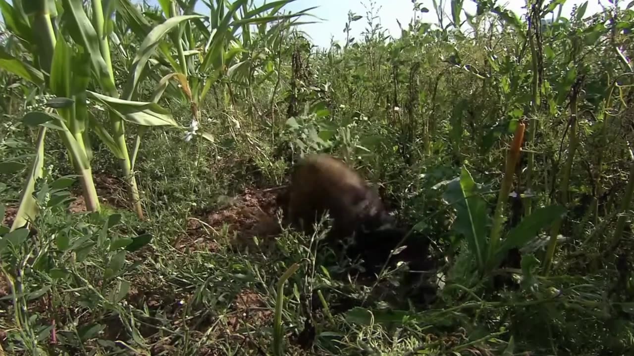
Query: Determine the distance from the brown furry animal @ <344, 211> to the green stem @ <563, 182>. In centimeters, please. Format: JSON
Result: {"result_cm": 35.1}
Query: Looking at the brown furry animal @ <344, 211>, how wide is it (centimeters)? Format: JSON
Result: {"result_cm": 12.1}
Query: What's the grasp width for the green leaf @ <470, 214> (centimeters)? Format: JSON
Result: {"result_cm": 5.5}
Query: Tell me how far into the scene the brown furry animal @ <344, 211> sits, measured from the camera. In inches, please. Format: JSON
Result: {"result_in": 47.8}
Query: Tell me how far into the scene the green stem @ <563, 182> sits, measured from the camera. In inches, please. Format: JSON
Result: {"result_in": 43.5}
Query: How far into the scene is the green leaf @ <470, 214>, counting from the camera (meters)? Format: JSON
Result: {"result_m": 1.133}
